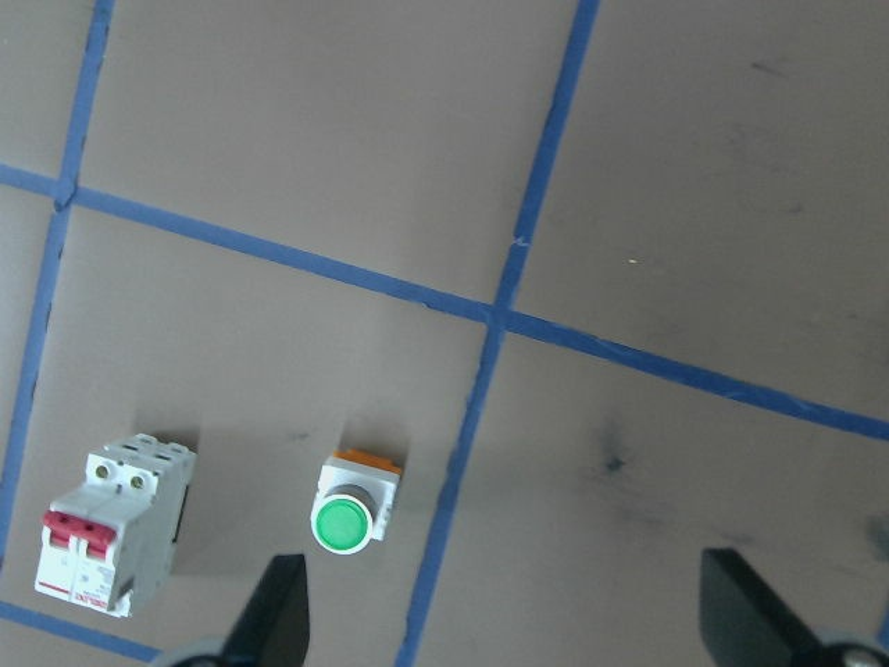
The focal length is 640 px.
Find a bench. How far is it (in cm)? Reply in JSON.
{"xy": [667, 166], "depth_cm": 32.1}
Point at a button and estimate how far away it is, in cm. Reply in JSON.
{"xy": [353, 507], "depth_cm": 28.5}
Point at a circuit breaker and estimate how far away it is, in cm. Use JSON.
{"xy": [107, 523], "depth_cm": 28.2}
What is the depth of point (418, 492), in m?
0.344
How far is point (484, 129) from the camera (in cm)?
32.3
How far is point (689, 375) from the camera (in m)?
0.330
